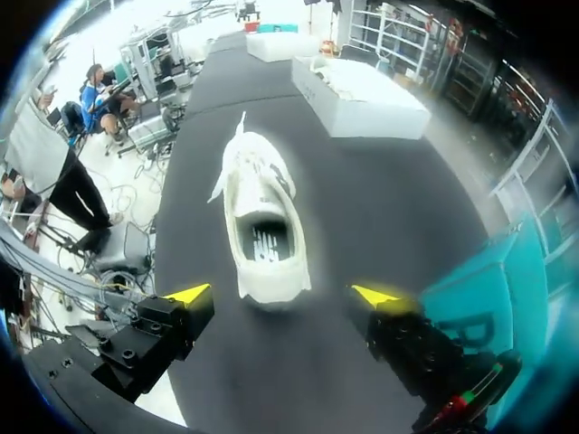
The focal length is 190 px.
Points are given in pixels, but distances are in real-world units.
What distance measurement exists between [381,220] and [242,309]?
25.3cm

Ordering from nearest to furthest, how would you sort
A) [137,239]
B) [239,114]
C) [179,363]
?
[179,363] < [239,114] < [137,239]

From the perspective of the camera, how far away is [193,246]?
10.42 inches

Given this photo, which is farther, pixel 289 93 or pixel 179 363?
pixel 289 93

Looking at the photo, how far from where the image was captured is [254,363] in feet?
0.61

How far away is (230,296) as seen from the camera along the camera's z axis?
0.760ft

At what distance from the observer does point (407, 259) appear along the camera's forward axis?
0.831 feet

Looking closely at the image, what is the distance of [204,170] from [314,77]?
342 millimetres

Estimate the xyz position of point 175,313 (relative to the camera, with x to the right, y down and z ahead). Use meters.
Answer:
(-0.047, 0.041, 0.066)

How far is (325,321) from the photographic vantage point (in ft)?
0.71

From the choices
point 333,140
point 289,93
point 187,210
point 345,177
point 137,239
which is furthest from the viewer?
point 137,239

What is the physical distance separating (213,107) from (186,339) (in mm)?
583

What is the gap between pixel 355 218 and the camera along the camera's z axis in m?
0.29

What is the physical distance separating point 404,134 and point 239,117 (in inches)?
17.13

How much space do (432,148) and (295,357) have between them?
0.60m

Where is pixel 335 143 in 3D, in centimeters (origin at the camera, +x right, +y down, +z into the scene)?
(11.0, -16.0, 37.7)

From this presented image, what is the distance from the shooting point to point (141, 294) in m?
0.74

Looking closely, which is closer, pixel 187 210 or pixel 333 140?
pixel 187 210

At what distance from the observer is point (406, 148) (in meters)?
0.39

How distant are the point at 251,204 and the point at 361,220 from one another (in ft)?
0.60

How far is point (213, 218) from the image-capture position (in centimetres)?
28.9

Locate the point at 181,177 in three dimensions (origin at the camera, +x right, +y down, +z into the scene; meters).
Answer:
(-0.203, -0.080, 0.334)

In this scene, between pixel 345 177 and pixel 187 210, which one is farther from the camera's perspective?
pixel 345 177
